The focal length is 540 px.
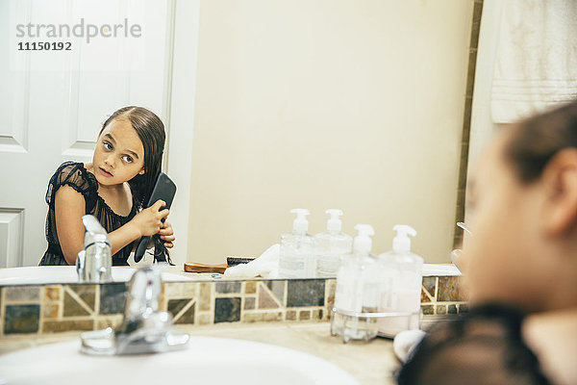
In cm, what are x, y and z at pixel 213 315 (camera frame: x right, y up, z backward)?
(-14, -23, -100)

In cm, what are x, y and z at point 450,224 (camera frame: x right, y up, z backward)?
(39, -8, -129)

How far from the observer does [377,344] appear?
98cm

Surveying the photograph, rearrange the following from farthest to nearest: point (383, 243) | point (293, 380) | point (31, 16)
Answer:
point (383, 243)
point (31, 16)
point (293, 380)

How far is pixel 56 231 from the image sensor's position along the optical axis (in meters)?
1.02

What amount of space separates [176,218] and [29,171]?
289 millimetres

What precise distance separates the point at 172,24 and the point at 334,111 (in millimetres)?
386

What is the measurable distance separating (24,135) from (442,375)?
870mm

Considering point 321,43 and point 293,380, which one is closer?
point 293,380

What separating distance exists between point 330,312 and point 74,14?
2.47 ft

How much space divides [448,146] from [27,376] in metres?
1.00

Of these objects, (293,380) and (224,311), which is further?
(224,311)

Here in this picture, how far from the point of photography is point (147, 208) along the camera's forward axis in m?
1.10

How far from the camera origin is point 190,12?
43.0 inches

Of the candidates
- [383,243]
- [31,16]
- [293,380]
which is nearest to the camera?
[293,380]

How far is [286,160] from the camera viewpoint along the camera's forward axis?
1.19 meters

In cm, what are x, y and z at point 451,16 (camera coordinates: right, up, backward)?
(39, 41, -128)

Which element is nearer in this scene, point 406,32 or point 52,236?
point 52,236

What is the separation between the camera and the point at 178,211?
3.68ft

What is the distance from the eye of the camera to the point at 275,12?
115 centimetres

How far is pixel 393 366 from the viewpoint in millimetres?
871

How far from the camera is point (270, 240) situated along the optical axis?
1167 millimetres

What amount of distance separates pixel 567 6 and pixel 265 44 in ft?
2.55
